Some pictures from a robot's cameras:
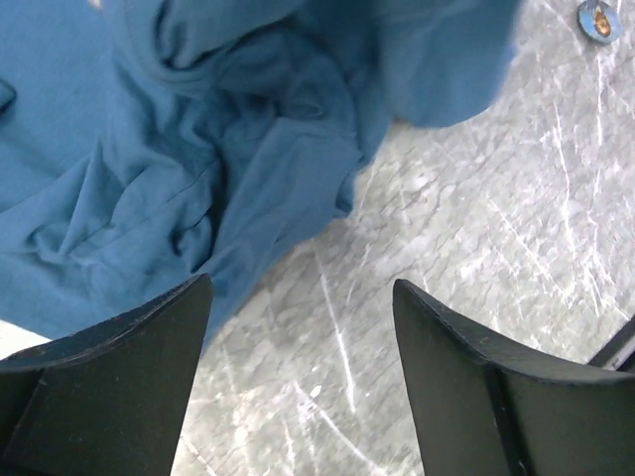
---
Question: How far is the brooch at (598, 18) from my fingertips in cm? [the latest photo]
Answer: 38.9cm

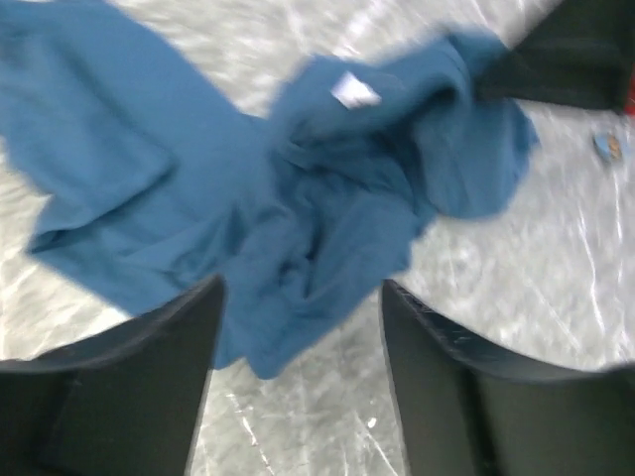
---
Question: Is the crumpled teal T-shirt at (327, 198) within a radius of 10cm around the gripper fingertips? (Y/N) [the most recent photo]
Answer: N

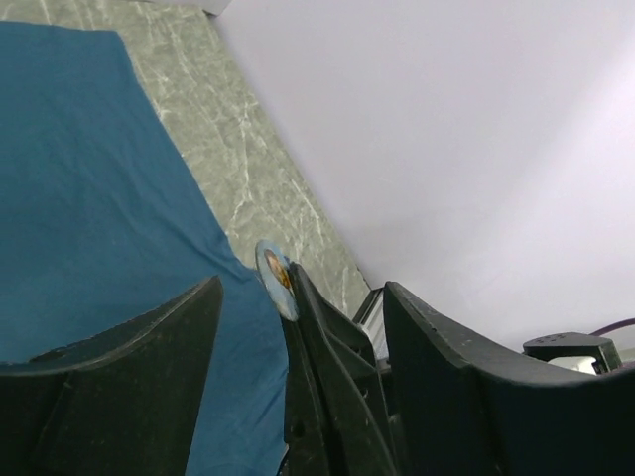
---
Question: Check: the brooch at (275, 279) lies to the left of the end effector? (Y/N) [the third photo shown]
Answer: Y

